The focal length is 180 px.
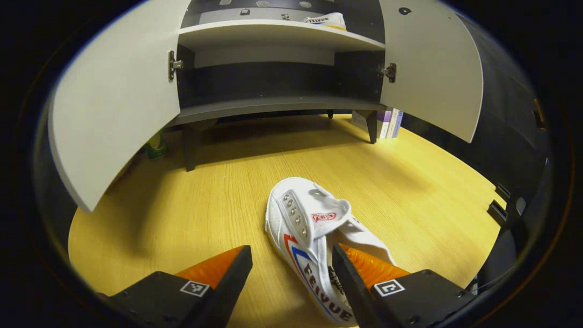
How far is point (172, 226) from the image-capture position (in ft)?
0.605

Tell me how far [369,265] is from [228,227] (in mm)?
174

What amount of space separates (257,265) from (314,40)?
1.763ft

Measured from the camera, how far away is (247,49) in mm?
415

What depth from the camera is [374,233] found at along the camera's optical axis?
19.1 cm

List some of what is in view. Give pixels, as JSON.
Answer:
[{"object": "white shoe", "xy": [319, 241]}]

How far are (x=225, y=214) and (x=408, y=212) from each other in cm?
28.6

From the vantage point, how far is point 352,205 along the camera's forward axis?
0.798 ft

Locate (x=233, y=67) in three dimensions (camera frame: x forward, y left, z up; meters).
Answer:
(0.436, 0.180, 0.344)

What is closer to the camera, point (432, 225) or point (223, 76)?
point (432, 225)

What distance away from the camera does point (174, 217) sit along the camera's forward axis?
0.655ft

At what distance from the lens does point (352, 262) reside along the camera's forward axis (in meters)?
0.103

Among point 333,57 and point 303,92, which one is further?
point 333,57

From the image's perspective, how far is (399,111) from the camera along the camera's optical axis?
16.97 inches

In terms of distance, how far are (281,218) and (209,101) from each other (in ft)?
1.070

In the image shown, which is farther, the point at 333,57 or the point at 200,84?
the point at 333,57

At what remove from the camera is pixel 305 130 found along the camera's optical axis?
1.633 feet

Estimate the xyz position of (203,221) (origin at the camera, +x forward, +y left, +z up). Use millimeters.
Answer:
(202, 122, -89)
